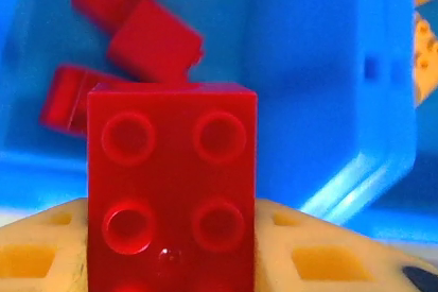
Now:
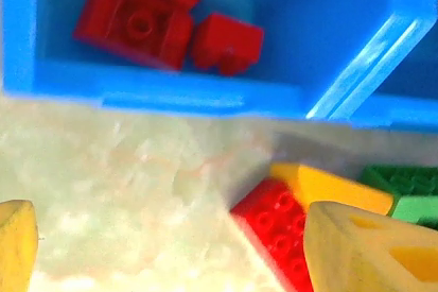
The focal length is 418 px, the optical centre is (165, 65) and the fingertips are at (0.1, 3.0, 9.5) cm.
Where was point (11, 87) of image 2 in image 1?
out of view
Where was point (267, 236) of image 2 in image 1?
out of view
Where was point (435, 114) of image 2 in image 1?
[423, 232]
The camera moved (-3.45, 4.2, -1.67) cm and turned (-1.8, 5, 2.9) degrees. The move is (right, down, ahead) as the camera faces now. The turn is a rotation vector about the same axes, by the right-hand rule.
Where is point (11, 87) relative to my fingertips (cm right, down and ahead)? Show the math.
In image 1: out of view, so can't triangulate
Depth by eye ≈ 16.9 cm
Right of the camera = (x - centre x) × depth / focal length = (11 - 165) × 16.9 / 418 = -6.2 cm
Down from the camera = (y - centre y) × depth / focal length = (87 - 65) × 16.9 / 418 = 0.9 cm
From the fingertips = (right, down, depth) - fingertips = (-6.2, 0.9, 16.9) - (0.1, 3.0, 9.5) = (-6.3, -2.1, 7.4) cm
Between the fingers? no
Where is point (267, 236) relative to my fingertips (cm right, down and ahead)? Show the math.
In image 1: out of view, so can't triangulate
Depth by eye ≈ 22.5 cm
Right of the camera = (x - centre x) × depth / focal length = (267 - 165) × 22.5 / 418 = 5.5 cm
Down from the camera = (y - centre y) × depth / focal length = (236 - 65) × 22.5 / 418 = 9.2 cm
From the fingertips = (right, down, depth) - fingertips = (5.5, 9.2, 22.5) - (0.1, 3.0, 9.5) = (5.4, 6.2, 13.0) cm
Between the fingers? no
